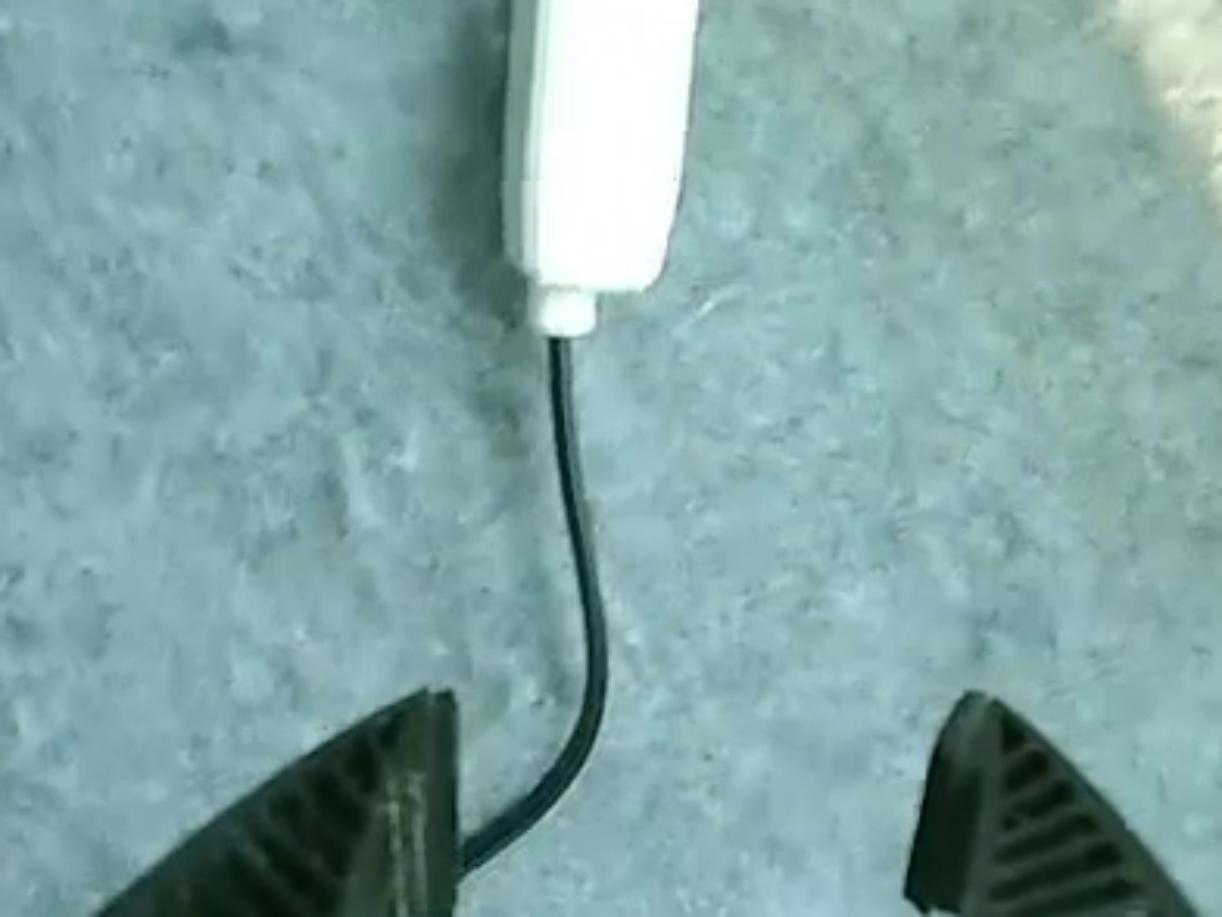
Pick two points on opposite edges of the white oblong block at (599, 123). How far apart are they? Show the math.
Physical span ≈ 2.6 cm
Endpoints: (507, 115), (687, 131)
Span in the image = √((687 − 507)² + (131 − 115)²) = 181 px
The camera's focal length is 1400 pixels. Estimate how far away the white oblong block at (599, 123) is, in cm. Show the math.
Depth = focal length × physical span ÷ span in the image = 1400 × 2.6 ÷ 181 = 20.1 cm
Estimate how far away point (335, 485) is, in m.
0.224
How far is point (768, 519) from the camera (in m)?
0.236
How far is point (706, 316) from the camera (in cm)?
22.5
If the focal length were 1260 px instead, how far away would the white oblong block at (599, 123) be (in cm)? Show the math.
Depth = focal length × physical span ÷ span in the image = 1260 × 2.6 ÷ 181 = 18.1 cm
